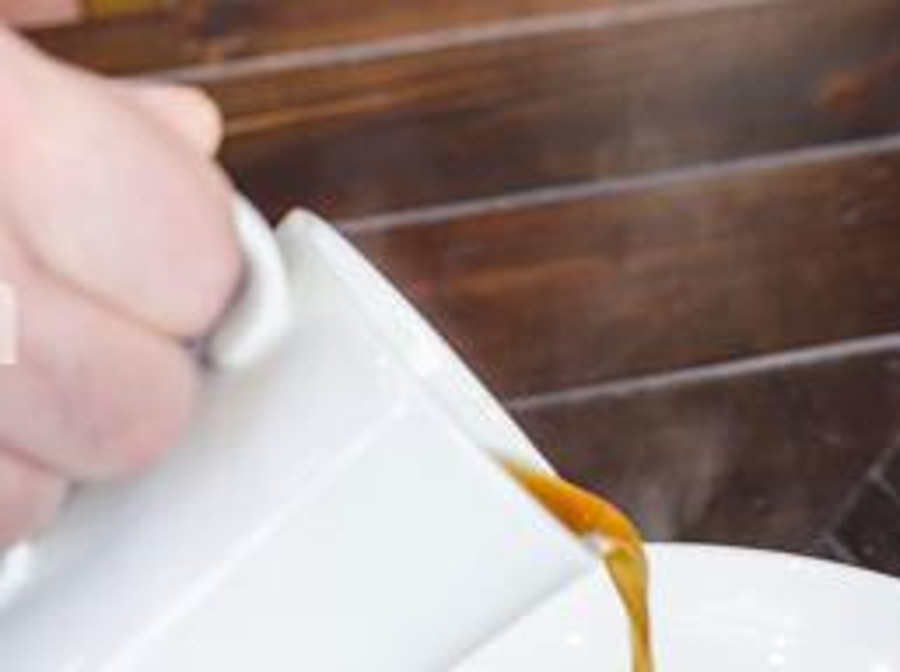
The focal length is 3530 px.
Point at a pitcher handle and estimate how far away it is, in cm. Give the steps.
Pixel: (253, 299)
Edge pixels: (239, 369), (260, 215)
Size in pixels = √((260 - 239)² + (369 - 215)²) = 155 px
Physical size ≈ 2.7 cm
Distance from the camera = focal length · physical size / size in pixels = 3530 · 2.7 / 155 = 61.5 cm
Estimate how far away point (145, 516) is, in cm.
63.9
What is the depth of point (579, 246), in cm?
101.0
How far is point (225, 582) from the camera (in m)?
0.643
